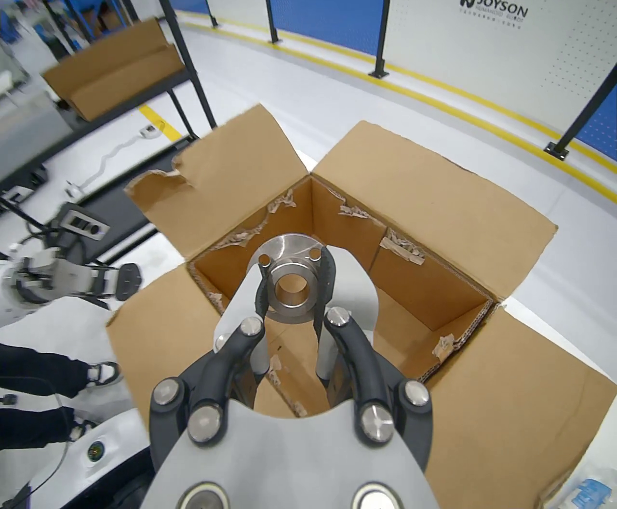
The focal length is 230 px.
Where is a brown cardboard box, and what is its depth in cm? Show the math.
Position in the image: (101, 76)
Endpoints: (97, 41), (129, 98)
Size in the image = sqrt((129 - 97)^2 + (98 - 41)^2) = 65 px
Real size: about 15.0 cm
Depth = focal length * real size / size in the image = 230 * 15.0 / 65 = 53.1 cm
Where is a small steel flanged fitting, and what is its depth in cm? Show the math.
Position in the image: (290, 259)
Endpoints: (277, 321), (287, 234)
Size in the image = sqrt((287 - 277)^2 + (321 - 234)^2) = 88 px
Real size: about 4.9 cm
Depth = focal length * real size / size in the image = 230 * 4.9 / 88 = 12.8 cm
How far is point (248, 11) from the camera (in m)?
2.38
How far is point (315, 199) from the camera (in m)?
0.41
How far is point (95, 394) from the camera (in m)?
0.98
